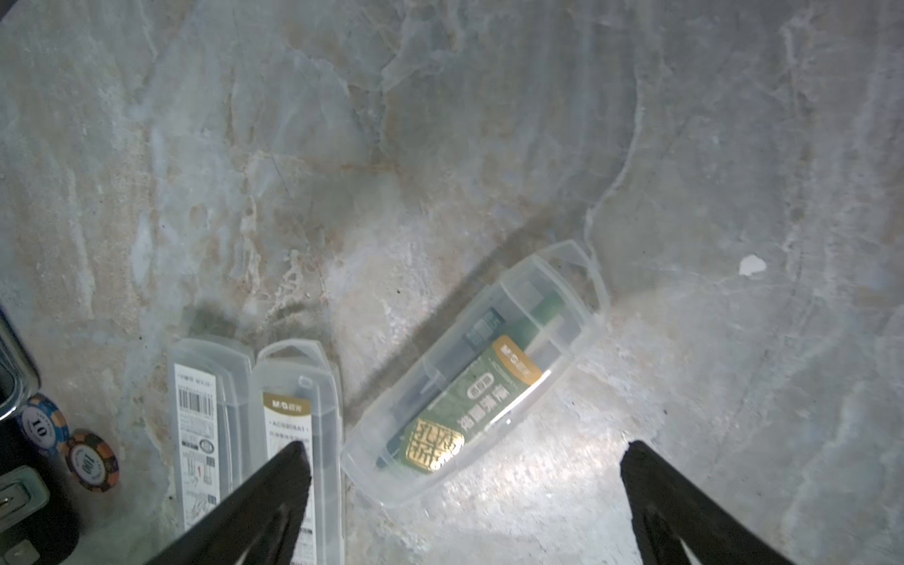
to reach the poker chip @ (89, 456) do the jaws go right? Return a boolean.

false

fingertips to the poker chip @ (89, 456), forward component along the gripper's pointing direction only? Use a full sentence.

Looking down the gripper's axis, the fingertips are behind the poker chip @ (89, 456) by 7.2 cm.

